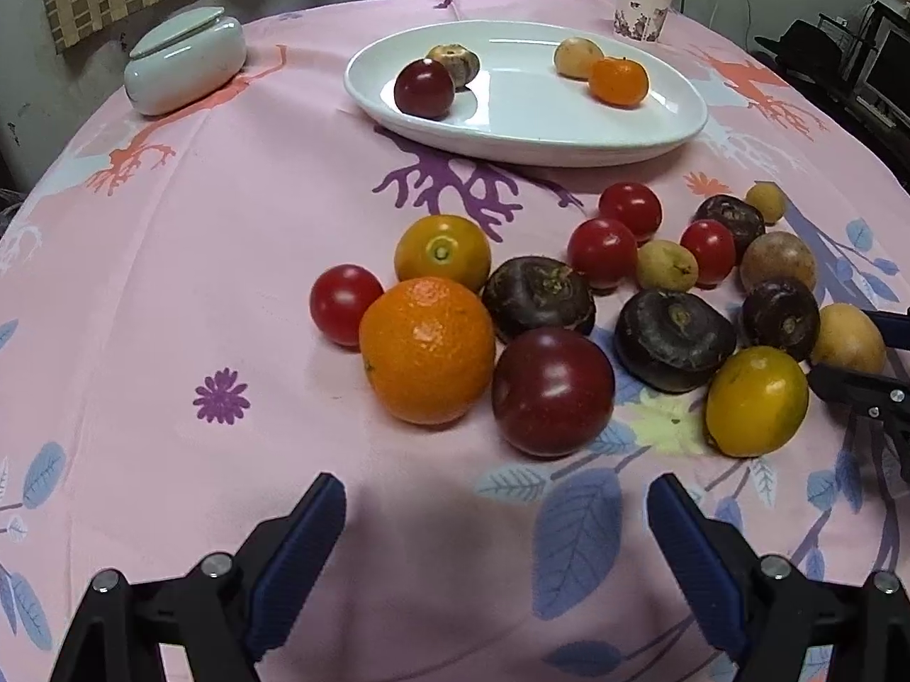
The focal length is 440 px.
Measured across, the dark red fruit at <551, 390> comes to 3.7 cm.
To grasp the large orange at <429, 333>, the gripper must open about 4.0 cm.
